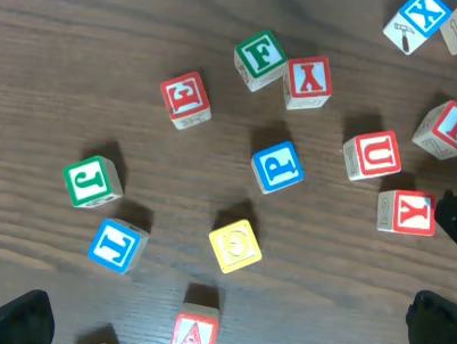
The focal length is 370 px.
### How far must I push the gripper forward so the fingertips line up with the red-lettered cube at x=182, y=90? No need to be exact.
Roughly 8 inches ahead of the tips.

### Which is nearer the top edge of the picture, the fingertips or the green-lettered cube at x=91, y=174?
The green-lettered cube at x=91, y=174 is closer to the top edge than the fingertips.

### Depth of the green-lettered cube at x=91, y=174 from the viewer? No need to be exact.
Maybe 10 inches.

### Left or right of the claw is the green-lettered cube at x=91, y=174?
From what I can see, left.

